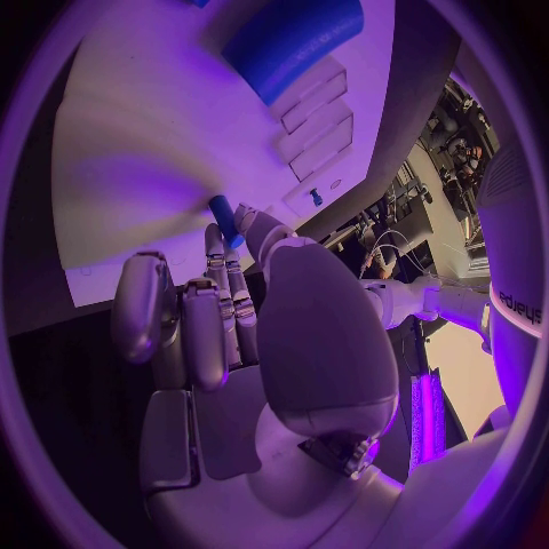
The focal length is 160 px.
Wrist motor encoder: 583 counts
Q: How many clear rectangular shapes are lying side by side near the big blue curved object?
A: Two of them
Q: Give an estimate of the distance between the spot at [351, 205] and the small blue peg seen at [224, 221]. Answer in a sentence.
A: It comes to 463 millimetres.
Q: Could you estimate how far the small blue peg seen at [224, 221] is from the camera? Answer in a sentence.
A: It's roughly 126 millimetres from the lens.
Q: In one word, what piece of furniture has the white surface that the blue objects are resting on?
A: Table
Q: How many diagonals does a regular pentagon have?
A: A regular pentagon has five diagonals.
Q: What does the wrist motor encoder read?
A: The wrist motor encoder reads 583 counts.
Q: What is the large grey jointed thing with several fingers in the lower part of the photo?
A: It is a robotic hand.
